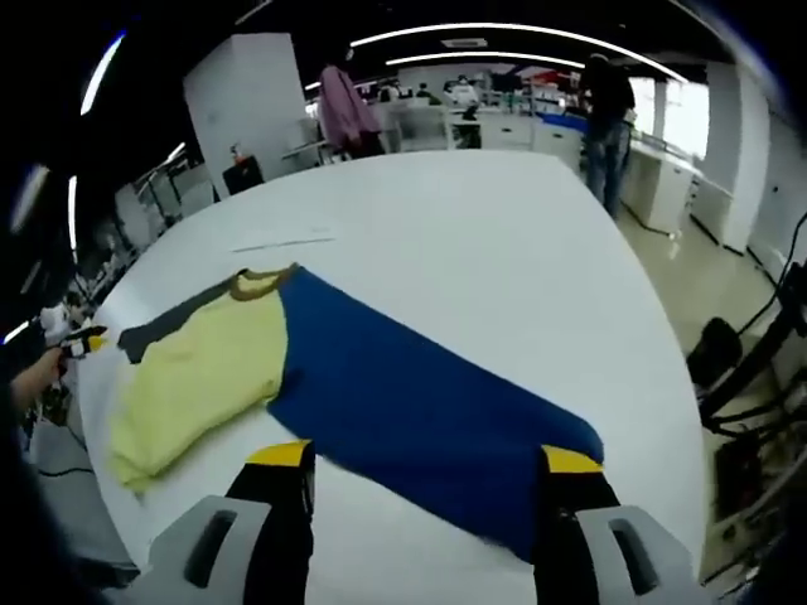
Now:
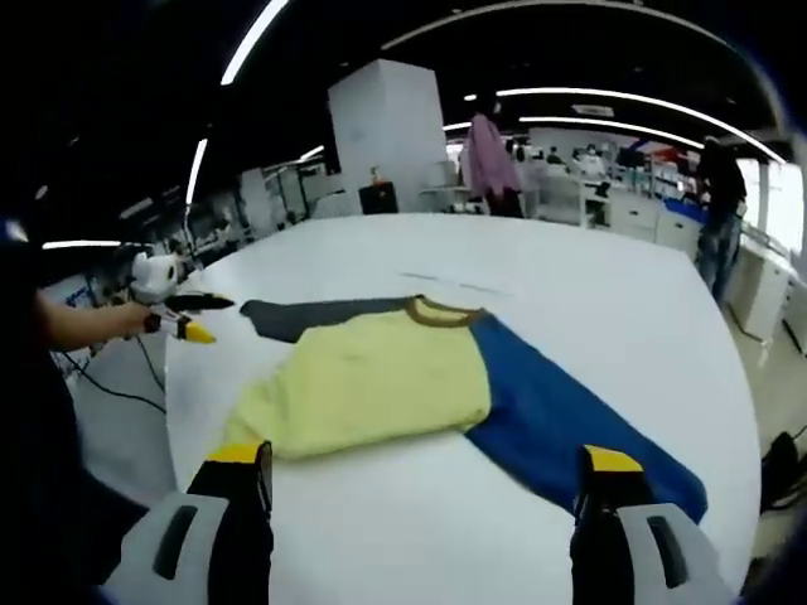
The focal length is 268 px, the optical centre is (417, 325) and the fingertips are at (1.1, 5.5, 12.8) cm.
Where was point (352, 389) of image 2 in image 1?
[182, 390]
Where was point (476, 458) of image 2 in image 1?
[279, 432]
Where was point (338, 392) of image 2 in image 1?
[172, 397]
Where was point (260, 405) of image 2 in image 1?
[125, 432]
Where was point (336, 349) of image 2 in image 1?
[169, 354]
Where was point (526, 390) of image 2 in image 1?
[324, 344]
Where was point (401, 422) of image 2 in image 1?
[209, 414]
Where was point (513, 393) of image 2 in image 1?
[309, 352]
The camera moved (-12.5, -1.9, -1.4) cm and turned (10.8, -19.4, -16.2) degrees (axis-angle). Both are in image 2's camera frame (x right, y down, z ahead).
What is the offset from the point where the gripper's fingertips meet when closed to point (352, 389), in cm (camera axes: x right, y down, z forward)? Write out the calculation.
In image 1: (182, 390)
Lens distortion: too large to triangulate
Estimated depth ≈ 28.9 cm
Right of the camera ≈ -7.3 cm
Down from the camera ≈ 7.2 cm
Offset = (right, down, depth) - fingertips = (-7.3, 7.2, 28.9) - (1.1, 5.5, 12.8) = (-8.4, 1.7, 16.1) cm
Is that point where the fingertips would close? no
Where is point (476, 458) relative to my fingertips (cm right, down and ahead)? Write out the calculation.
In image 1: (279, 432)
Lens distortion: too large to triangulate
Estimated depth ≈ 20.9 cm
Right of the camera ≈ 5.1 cm
Down from the camera ≈ 11.6 cm
Offset = (right, down, depth) - fingertips = (5.1, 11.6, 20.9) - (1.1, 5.5, 12.8) = (4.0, 6.1, 8.1) cm
Is that point where the fingertips would close? no
